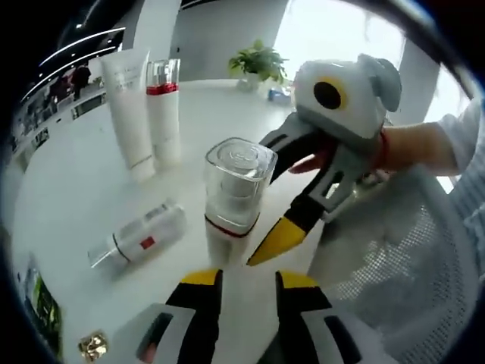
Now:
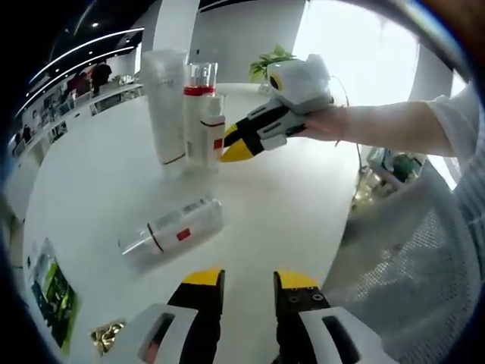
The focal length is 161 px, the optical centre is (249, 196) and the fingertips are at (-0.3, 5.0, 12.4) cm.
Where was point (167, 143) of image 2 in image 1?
[130, 147]
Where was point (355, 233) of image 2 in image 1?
[339, 227]
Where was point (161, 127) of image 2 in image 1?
[123, 130]
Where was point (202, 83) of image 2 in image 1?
[165, 81]
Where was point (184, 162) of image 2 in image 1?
[149, 165]
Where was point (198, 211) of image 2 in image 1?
[160, 218]
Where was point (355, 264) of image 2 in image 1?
[343, 260]
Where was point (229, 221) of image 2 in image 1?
[192, 225]
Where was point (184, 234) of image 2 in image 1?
[148, 243]
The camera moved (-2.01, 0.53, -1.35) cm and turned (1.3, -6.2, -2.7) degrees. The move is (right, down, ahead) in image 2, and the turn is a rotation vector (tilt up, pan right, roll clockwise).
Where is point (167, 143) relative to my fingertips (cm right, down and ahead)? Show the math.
Match in image 1: (130, 147)
Lens distortion: too large to triangulate
Depth by eye ≈ 18.2 cm
Right of the camera ≈ -10.8 cm
Down from the camera ≈ -6.9 cm
From the fingertips = (right, down, depth) − fingertips = (-10.8, -6.9, 18.2) − (-0.3, 5.0, 12.4) = (-10.5, -11.9, 5.8) cm
Between the fingers? no
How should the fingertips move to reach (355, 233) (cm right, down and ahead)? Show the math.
Match in image 1: (339, 227)
Lens distortion: too large to triangulate
Depth by eye ≈ 19.3 cm
Right of the camera ≈ 15.5 cm
Down from the camera ≈ 5.5 cm
From the fingertips = (right, down, depth) − fingertips = (15.5, 5.5, 19.3) − (-0.3, 5.0, 12.4) = (15.8, 0.5, 6.9) cm
Between the fingers? no
